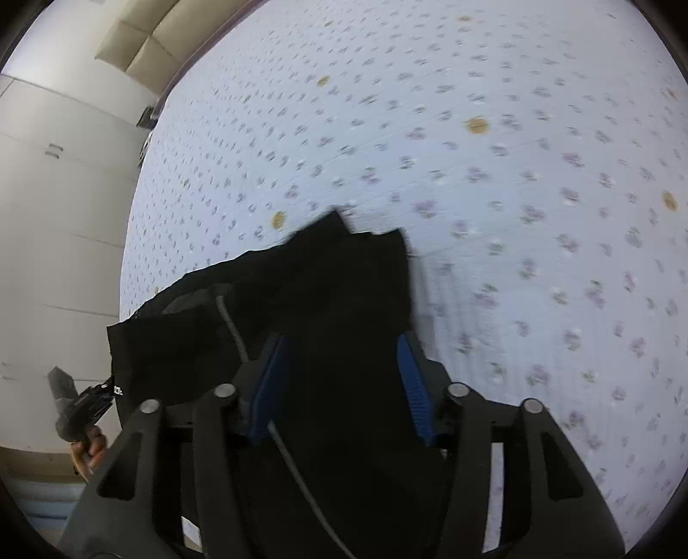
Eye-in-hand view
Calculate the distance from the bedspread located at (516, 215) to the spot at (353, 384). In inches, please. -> About 6.3 in
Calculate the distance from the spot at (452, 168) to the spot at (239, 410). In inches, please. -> About 8.3 in
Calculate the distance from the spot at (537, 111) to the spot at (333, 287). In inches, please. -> About 9.2 in
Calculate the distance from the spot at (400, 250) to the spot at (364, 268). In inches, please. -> About 1.1 in
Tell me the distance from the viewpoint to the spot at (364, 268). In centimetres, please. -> About 17.1 cm
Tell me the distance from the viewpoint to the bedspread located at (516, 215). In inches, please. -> About 6.1 in
